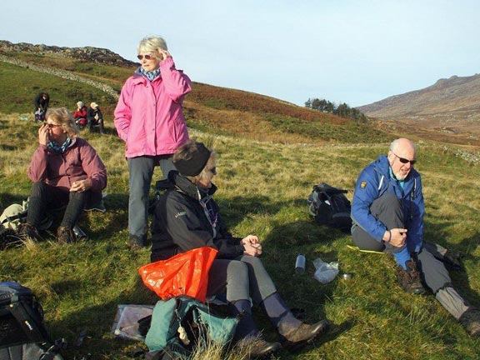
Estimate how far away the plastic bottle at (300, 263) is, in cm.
477.7
